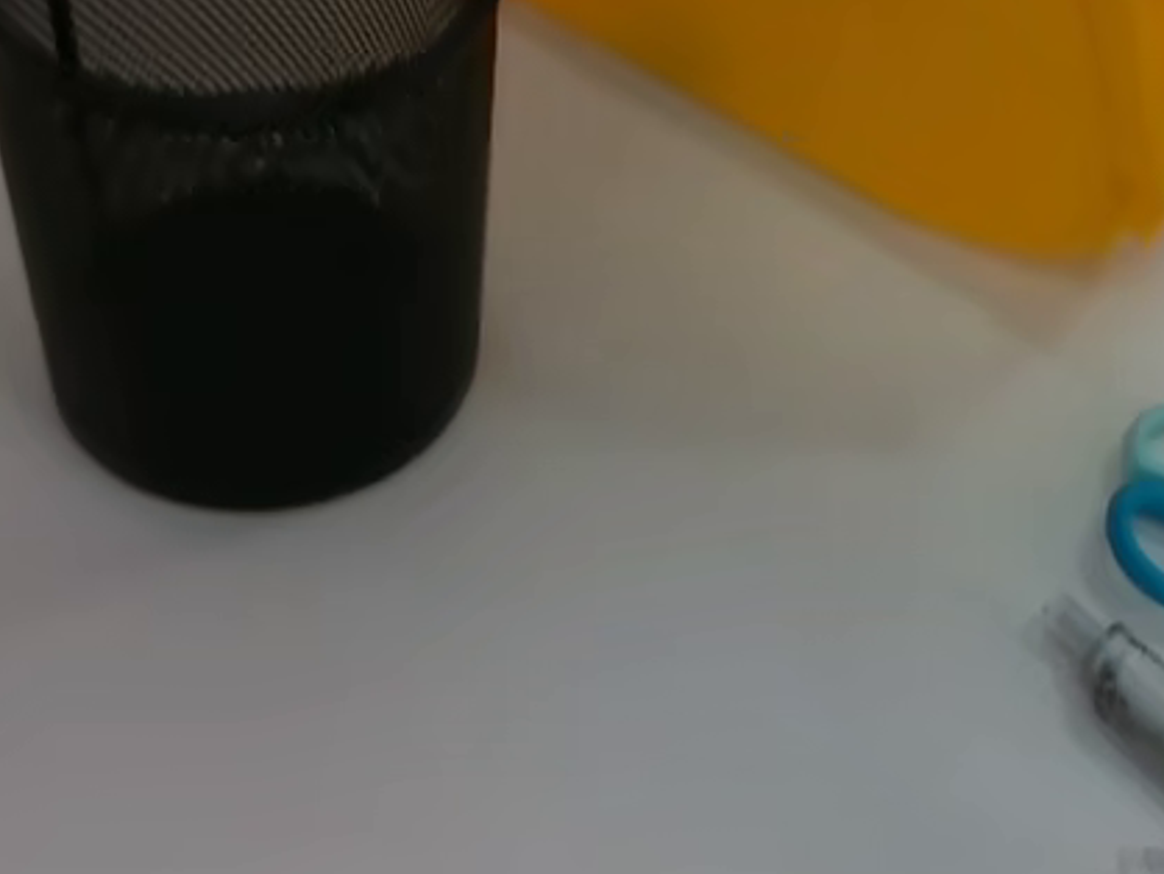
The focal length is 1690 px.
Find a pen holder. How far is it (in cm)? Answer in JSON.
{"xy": [226, 137], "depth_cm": 24.1}
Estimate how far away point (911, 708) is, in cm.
30.5
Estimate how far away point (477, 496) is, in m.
0.321
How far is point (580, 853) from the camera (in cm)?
27.8
